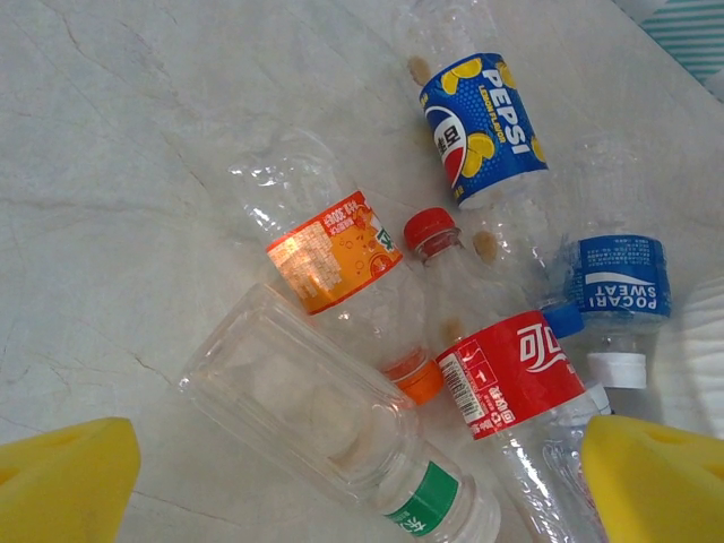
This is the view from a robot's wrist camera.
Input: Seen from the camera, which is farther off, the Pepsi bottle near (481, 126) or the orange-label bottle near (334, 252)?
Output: the Pepsi bottle
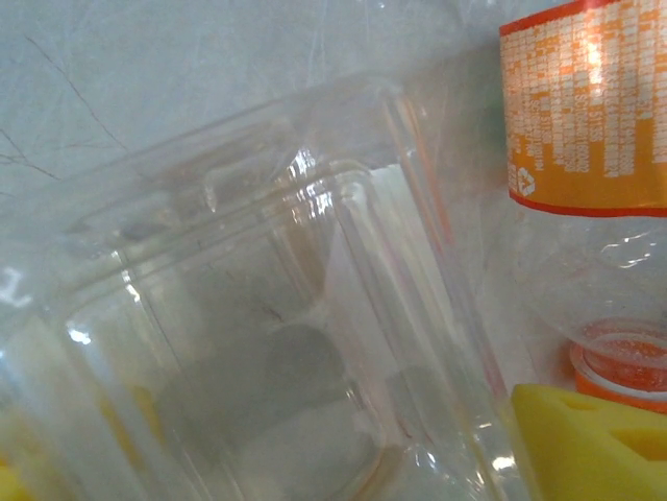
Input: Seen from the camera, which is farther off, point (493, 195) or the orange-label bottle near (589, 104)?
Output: point (493, 195)
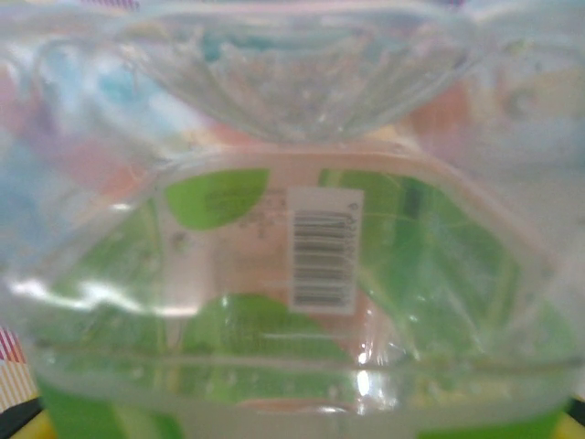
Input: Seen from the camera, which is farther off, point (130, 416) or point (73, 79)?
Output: point (73, 79)
